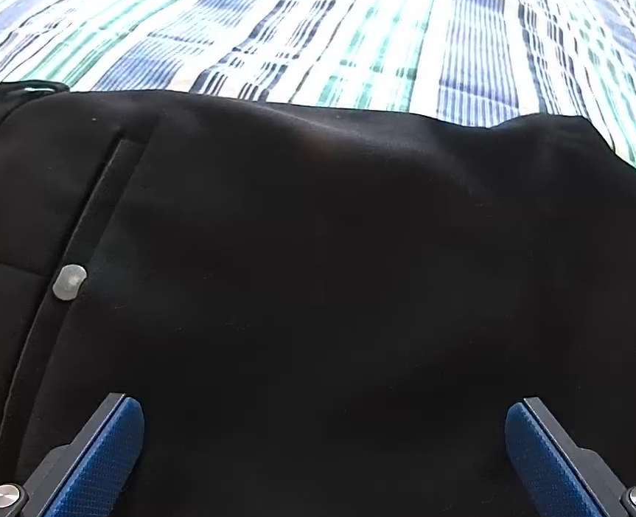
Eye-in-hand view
What's the depth of point <130, 154> in this frame? Don't use digits. Fifteen centimetres.
Give me the range from the camera to point <607, 355>. Don't use digits. Fifteen centimetres.
Estimate the camera's range to the black pants near <328, 360>. Don't use digits. Fourteen centimetres.
Tell me the distance from the viewpoint to the small grey button near <69, 282>. Don't use digits. Twelve centimetres.
Work out how far the striped sheet near <386, 4> is from the camera's viewpoint. Don't use digits. Thirty-four centimetres.
If I'm looking through this camera, how far away is point <497, 388>? Don't use digits. Fourteen centimetres.
